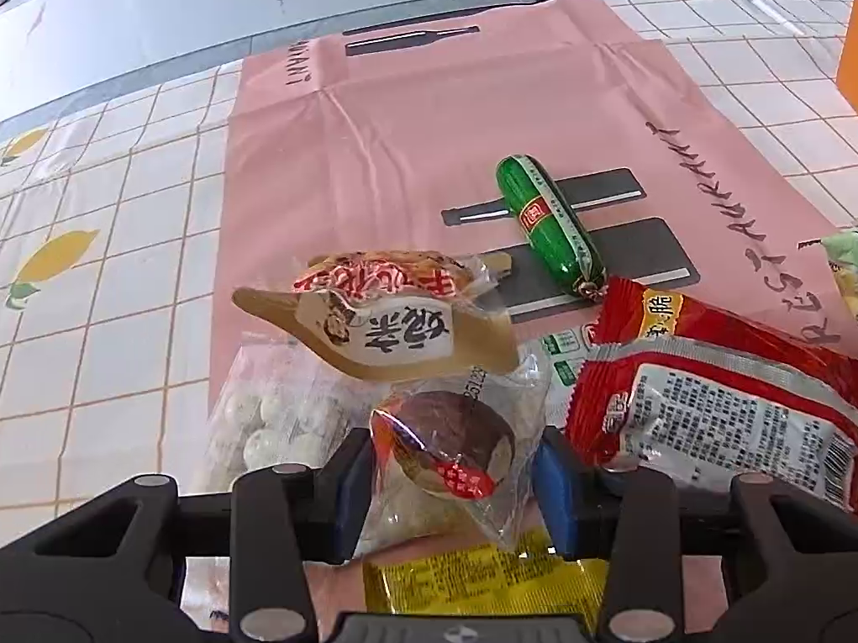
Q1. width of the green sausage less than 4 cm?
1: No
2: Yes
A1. 2: Yes

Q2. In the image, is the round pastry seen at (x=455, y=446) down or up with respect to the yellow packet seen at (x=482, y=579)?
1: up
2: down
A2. 1: up

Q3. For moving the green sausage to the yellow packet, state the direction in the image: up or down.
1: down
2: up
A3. 1: down

